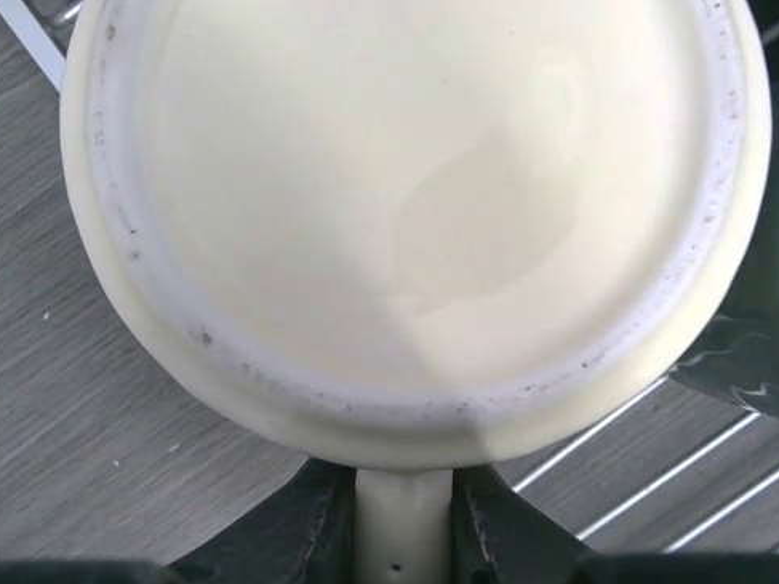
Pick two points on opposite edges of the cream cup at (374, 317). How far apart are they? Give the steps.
Physical span ~ 8.3 cm
Edge pixels: (122, 317), (709, 317)
Span in pixels = 709 - 122 = 587 px
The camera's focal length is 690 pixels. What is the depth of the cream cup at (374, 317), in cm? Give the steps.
Distance from the camera = focal length * physical span / span in pixels = 690 * 8.3 / 587 = 9.8 cm
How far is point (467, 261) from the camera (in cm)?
9.5
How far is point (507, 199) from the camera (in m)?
0.095
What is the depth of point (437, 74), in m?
0.094
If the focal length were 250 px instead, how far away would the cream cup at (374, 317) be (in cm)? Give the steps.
Distance from the camera = focal length * physical span / span in pixels = 250 * 8.3 / 587 = 3.5 cm
